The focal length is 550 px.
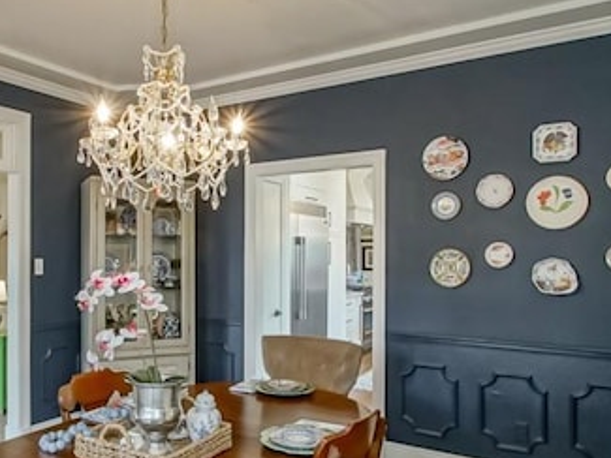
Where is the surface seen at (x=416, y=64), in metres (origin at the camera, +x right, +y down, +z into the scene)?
(0.68, -1.05, 3.71)

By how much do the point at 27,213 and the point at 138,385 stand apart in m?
2.54

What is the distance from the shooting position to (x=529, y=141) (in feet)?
11.3

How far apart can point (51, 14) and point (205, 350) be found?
2.74 m

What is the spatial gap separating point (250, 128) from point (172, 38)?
1138mm

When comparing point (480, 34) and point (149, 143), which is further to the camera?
point (480, 34)

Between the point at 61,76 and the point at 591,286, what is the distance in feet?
11.8

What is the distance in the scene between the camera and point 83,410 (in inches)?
88.9

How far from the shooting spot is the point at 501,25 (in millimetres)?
3254

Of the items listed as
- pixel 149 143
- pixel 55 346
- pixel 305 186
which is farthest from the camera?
pixel 305 186

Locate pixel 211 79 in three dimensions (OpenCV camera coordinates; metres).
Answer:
(-0.71, -1.10, 4.05)

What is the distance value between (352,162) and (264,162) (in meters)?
0.72

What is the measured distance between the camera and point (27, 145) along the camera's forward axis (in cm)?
374

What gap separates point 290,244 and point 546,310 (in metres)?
2.16

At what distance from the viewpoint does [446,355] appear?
142 inches

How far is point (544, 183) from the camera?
3.39 meters

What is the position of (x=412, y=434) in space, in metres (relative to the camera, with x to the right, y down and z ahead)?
(0.66, 1.32, 3.67)

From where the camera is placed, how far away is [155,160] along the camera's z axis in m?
2.27

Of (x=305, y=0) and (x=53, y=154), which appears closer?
(x=305, y=0)

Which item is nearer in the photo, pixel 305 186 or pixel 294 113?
pixel 294 113

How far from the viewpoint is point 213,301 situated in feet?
14.6

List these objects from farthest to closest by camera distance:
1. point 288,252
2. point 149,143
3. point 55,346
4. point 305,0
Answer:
point 288,252, point 55,346, point 305,0, point 149,143

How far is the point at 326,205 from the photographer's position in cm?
634
